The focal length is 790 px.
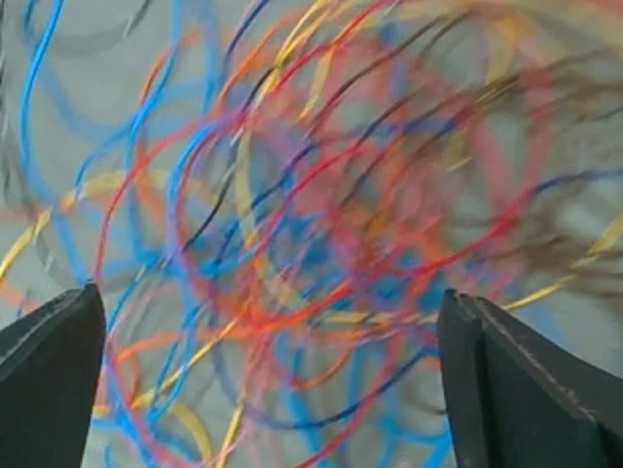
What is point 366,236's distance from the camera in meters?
0.298

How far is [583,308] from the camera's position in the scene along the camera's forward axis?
0.277 meters

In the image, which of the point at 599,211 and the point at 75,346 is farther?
the point at 599,211

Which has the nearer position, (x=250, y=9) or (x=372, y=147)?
(x=372, y=147)

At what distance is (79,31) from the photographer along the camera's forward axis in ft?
1.185

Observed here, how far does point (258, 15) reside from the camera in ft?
1.107

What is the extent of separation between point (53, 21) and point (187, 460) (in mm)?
212

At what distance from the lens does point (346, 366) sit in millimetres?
292

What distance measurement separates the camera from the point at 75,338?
131mm

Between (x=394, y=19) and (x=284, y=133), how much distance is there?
0.064 meters

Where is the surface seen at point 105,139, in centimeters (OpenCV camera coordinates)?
(-9.1, -4.2, 34.4)

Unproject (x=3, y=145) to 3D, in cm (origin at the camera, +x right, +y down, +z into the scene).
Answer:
(-14.3, -4.1, 35.8)

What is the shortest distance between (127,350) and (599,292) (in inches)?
7.15

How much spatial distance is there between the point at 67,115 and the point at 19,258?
0.222 ft

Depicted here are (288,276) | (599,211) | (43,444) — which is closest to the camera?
(43,444)

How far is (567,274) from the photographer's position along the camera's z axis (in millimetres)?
280

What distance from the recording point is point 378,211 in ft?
0.981

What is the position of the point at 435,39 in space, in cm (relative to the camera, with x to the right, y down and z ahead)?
(4.9, -7.7, 31.1)

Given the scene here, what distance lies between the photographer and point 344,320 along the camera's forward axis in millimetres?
294

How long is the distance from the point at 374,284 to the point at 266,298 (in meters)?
0.043

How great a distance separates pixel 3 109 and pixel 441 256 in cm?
21.6

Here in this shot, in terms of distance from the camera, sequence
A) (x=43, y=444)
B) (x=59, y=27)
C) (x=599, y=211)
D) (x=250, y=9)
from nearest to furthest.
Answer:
(x=43, y=444) → (x=599, y=211) → (x=250, y=9) → (x=59, y=27)
